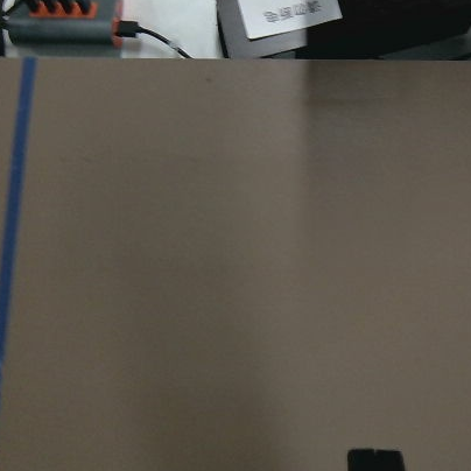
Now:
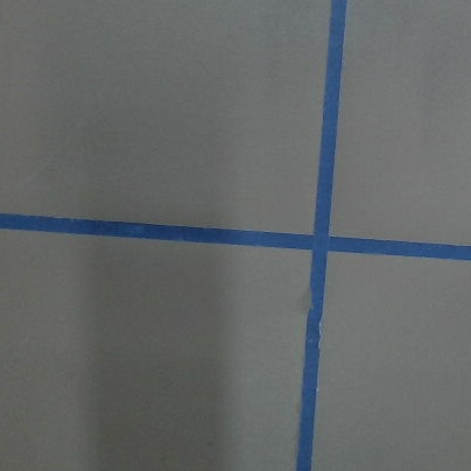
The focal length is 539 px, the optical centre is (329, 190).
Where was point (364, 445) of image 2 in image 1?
out of view
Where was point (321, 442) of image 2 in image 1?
out of view
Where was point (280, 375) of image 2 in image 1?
out of view
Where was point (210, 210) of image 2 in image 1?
out of view
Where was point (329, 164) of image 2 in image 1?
out of view
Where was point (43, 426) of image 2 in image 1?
out of view
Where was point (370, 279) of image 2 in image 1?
out of view
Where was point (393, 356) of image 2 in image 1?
out of view
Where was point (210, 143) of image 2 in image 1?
out of view
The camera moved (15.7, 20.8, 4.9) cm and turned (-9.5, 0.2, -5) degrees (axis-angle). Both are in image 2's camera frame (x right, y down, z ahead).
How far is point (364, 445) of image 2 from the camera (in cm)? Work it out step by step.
Same point in image 1: out of view, so can't triangulate
Depth by eye ≈ 36.3 cm
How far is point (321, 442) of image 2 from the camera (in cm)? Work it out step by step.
Same point in image 1: out of view, so can't triangulate
Depth by eye ≈ 36.1 cm
